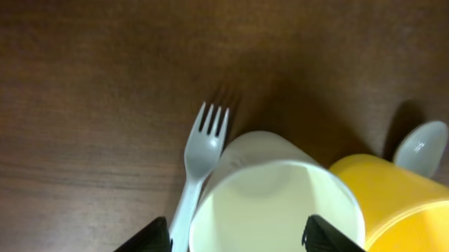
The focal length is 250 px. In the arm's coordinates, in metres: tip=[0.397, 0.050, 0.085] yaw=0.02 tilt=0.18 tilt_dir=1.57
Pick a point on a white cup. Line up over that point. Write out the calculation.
White cup: pixel (269, 187)
Spot straight below the gripper: (239, 150)
Gap right in the image ≈ 0.022 m
Gap up in the image ≈ -0.026 m
Image right, in the arm's axes = (cos(yaw), sin(yaw)) = (cos(0.02), sin(0.02)) = (1.000, 0.020)
Image up, in the arm's axes = (-sin(yaw), cos(yaw)) = (-0.020, 1.000)
Move = gap right · image right + gap up · image up = 0.022 · (1.000, 0.020) + (-0.026) · (-0.020, 1.000) = (0.023, -0.026) m
Goal = tip + move = (0.397, 0.050) + (0.023, -0.026) = (0.420, 0.024) m
Length of the move = √(0.023² + (-0.026)²) = 0.035 m
Lined up to begin with (within 0.02 m)? 0.035 ≥ 0.02, so no
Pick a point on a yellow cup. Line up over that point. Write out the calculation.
Yellow cup: pixel (426, 223)
Spot straight below the gripper: (239, 150)
Gap right in the image ≈ 0.111 m
Gap up in the image ≈ -0.028 m
Image right, in the arm's axes = (cos(yaw), sin(yaw)) = (cos(0.02), sin(0.02)) = (1.000, 0.020)
Image up, in the arm's axes = (-sin(yaw), cos(yaw)) = (-0.020, 1.000)
Move = gap right · image right + gap up · image up = 0.111 · (1.000, 0.020) + (-0.028) · (-0.020, 1.000) = (0.112, -0.026) m
Goal = tip + move = (0.397, 0.050) + (0.112, -0.026) = (0.509, 0.024) m
Length of the move = √(0.112² + (-0.026)²) = 0.115 m
Lined up to begin with (within 0.02 m)? 0.115 ≥ 0.02, so no
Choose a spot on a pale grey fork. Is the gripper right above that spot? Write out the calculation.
Pale grey fork: pixel (205, 143)
Spot straight below the gripper: (239, 150)
Gap right in the image ≈ -0.024 m
Gap up in the image ≈ 0.007 m
Image right, in the arm's axes = (cos(yaw), sin(yaw)) = (cos(0.02), sin(0.02)) = (1.000, 0.020)
Image up, in the arm's axes = (-sin(yaw), cos(yaw)) = (-0.020, 1.000)
Move = gap right · image right + gap up · image up = -0.024 · (1.000, 0.020) + 0.007 · (-0.020, 1.000) = (-0.024, 0.007) m
Goal = tip + move = (0.397, 0.050) + (-0.024, 0.007) = (0.373, 0.057) m
Length of the move = √((-0.024)² + 0.007²) = 0.025 m
Lined up (within 0.02 m)? 0.025 ≥ 0.02, so no
